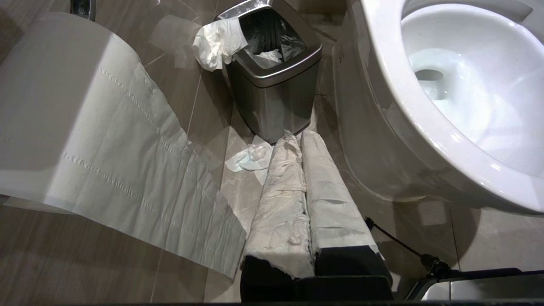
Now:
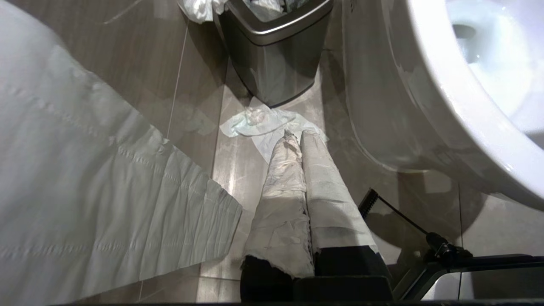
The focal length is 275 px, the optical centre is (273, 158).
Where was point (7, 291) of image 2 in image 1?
[102, 201]
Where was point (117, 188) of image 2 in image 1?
[158, 166]
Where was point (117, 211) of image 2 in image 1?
[157, 183]
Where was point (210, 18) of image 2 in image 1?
[220, 66]
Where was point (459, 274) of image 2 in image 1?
[448, 285]
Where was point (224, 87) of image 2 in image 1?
[230, 128]
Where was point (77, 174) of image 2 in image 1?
[139, 144]
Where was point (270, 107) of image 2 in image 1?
[271, 144]
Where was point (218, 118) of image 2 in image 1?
[223, 155]
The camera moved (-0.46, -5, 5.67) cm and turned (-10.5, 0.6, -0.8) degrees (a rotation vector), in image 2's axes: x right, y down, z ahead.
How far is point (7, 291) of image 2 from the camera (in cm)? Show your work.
In image 1: (102, 201)
Lens distortion: small
Corrected for the turn = (102, 201) rotated by (10.5, -0.6, 0.8) degrees = (100, 148)
Parallax in y = 148 - 291 = -143 px
Pixels from centre = 148 - 158 = -10 px
Depth = (focal length * move down - pixels from centre * move ahead) / parallax = (275 * (-5) - (-10) * 5.67) / (-143) = (-1375 - (-56.7)) / (-143) = -1318.3 / (-143) = 9.2 cm
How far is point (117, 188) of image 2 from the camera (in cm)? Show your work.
In image 1: (158, 166)
Lens distortion: small
Corrected for the turn = (158, 166) rotated by (10.5, -0.6, 0.8) degrees = (153, 114)
Parallax in y = 114 - 188 = -74 px
Pixels from centre = 114 - 158 = -44 px
Depth = (focal length * move down - pixels from centre * move ahead) / parallax = (275 * (-5) - (-44) * 5.67) / (-74) = (-1375 - (-249.48)) / (-74) = -1125.52 / (-74) = 15.2 cm
